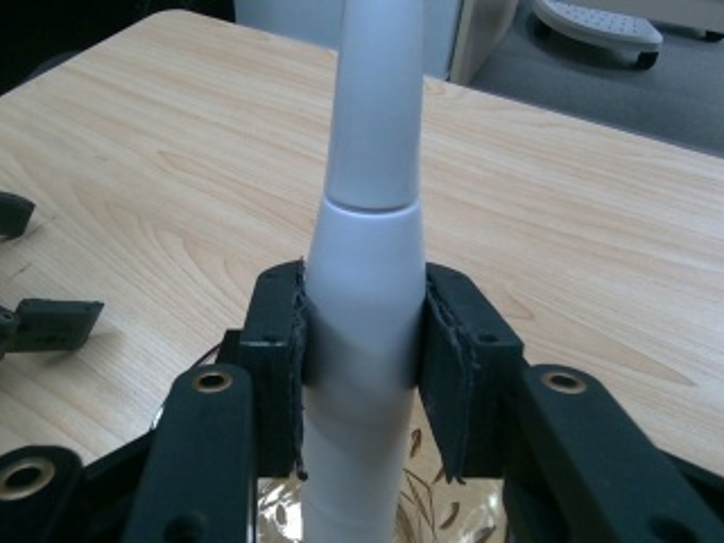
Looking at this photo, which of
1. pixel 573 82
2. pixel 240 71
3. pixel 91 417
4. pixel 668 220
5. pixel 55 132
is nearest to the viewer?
pixel 91 417

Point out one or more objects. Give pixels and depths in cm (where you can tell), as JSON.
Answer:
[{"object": "crinkled golden see-through wrapper", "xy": [433, 501]}, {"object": "white tapered handle", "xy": [372, 227], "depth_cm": 8.4}]

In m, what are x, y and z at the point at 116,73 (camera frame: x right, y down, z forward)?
(-0.201, -0.163, 0.384)

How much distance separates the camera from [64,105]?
35.2 centimetres

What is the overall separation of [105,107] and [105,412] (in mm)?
250

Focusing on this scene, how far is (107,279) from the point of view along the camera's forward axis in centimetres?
25.2

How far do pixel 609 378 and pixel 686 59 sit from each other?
5.767 ft

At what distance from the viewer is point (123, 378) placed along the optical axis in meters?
0.216

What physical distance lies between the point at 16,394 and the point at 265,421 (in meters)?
0.195

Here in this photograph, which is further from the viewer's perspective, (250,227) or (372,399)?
(250,227)

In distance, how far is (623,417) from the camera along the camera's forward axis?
6.6 centimetres

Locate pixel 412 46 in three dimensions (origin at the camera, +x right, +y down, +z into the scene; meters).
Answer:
(0.008, -0.035, 0.077)

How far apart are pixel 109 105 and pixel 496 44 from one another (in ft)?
4.942

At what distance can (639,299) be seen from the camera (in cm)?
26.1

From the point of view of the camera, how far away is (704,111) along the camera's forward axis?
1413 millimetres

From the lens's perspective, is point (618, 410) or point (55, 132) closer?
point (618, 410)

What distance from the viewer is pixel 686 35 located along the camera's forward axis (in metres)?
1.688

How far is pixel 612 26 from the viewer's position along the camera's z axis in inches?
58.77
